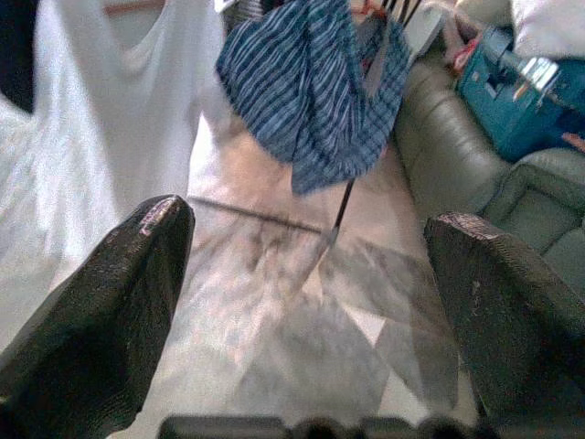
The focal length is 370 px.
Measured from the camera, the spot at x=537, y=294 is 6.3 cm away.
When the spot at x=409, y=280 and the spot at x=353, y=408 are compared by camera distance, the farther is the spot at x=409, y=280.
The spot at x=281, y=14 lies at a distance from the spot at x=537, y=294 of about 46.4 cm.
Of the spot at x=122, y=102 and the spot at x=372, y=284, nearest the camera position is the spot at x=122, y=102.
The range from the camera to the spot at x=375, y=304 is 111.3 cm.
